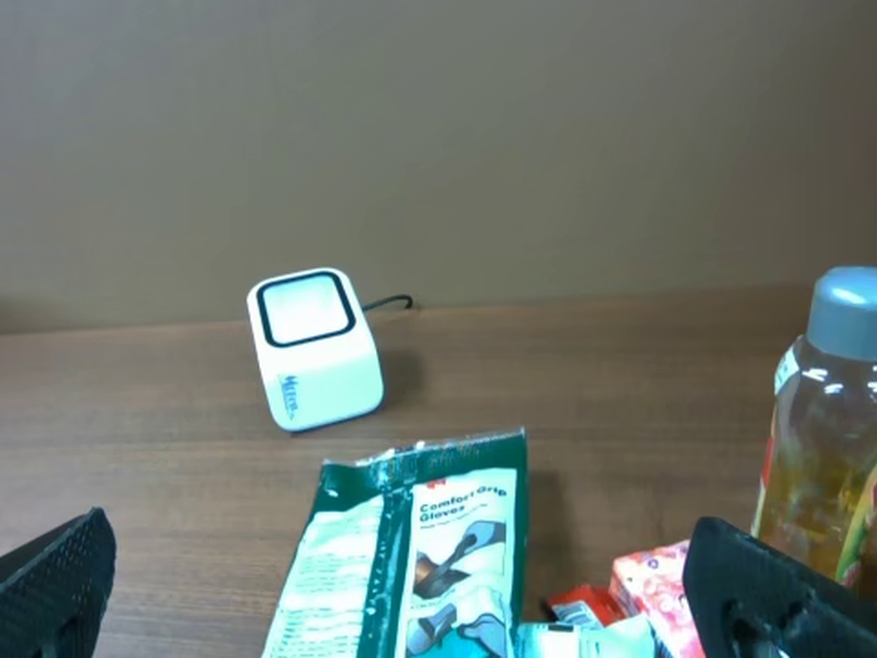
If objects were handed over in order from the top of the image to the bottom, which of the white scanner or the packet @ column 402, row 585 would be handed over first?
the white scanner
A list sorted from nearest to farthest from the camera puts the white scanner before the packet @ column 402, row 585. Is that order wrong or correct?
wrong
If you crop this photo from the bottom edge upward, is the white scanner the last of the two to be cut away, compared with the packet @ column 402, row 585?
yes
